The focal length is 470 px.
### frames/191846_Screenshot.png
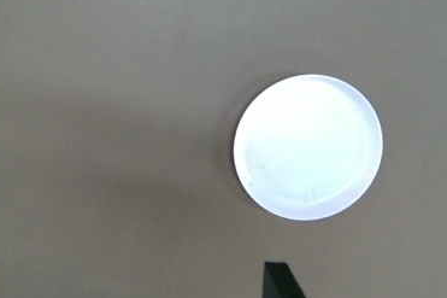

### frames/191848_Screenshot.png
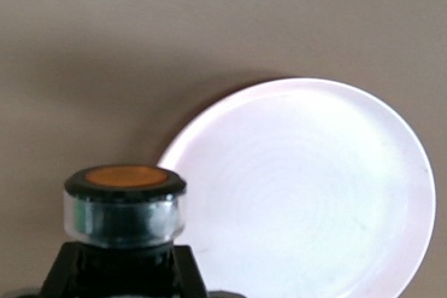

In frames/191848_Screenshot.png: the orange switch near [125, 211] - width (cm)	3.4
